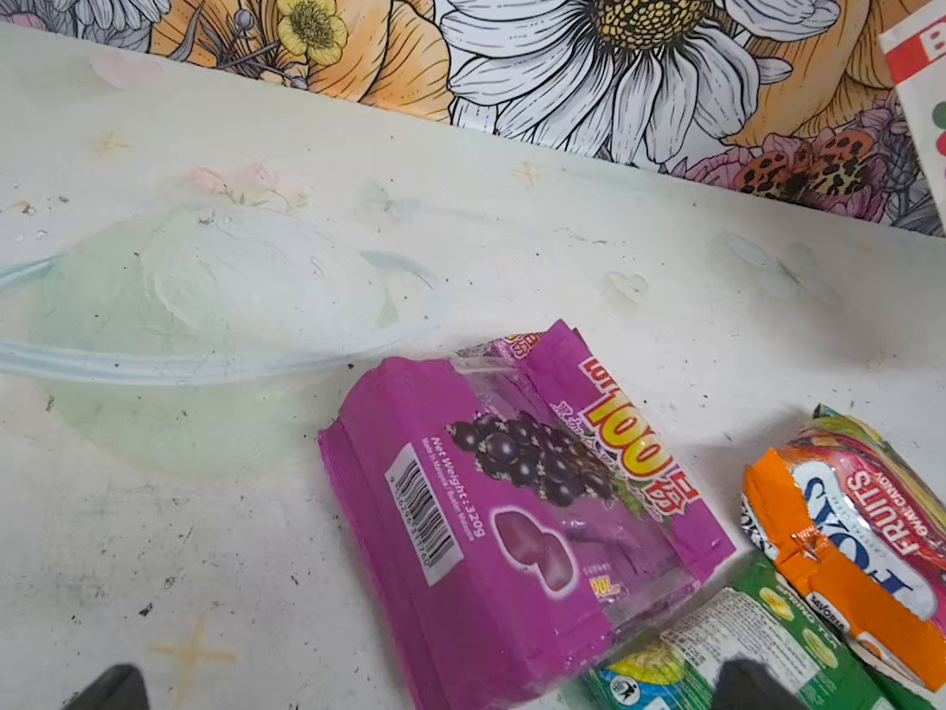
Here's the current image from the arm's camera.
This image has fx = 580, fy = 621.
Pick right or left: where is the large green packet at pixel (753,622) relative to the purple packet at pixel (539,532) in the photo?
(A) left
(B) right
B
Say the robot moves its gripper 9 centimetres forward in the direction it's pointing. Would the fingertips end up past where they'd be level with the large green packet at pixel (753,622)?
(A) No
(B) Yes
A
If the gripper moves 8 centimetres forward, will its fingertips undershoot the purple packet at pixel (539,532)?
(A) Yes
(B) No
A
